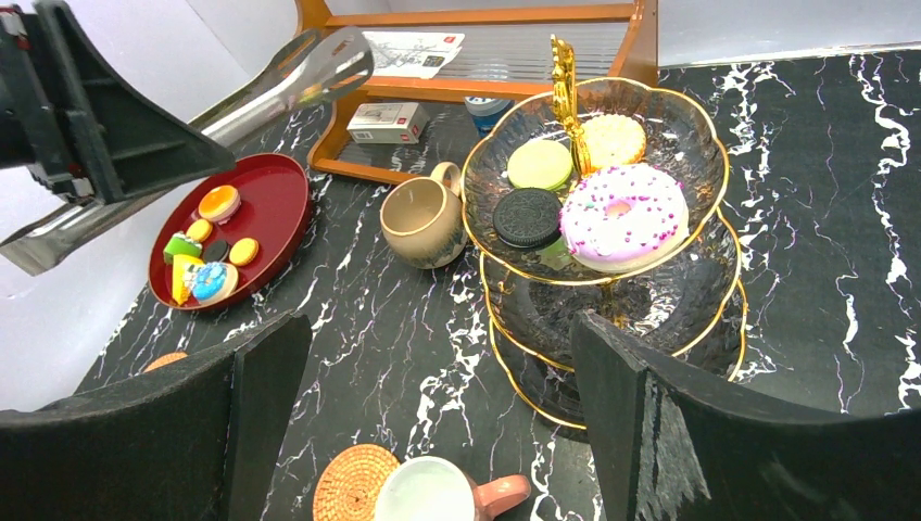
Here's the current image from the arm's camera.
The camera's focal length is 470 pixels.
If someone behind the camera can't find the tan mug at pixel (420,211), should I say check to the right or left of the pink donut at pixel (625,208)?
left

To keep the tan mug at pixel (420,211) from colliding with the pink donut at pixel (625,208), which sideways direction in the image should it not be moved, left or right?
right

